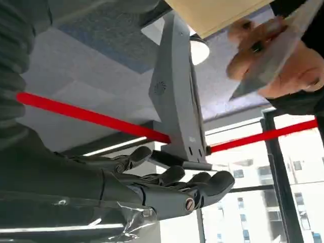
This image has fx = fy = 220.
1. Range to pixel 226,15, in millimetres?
approx. 521 mm
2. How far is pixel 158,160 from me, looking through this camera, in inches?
approx. 45.3 in
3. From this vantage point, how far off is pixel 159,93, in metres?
approx. 1.340 m
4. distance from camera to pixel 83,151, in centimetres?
approx. 447.3 cm
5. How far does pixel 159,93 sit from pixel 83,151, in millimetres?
approx. 3581 mm
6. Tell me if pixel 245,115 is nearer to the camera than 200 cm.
nope
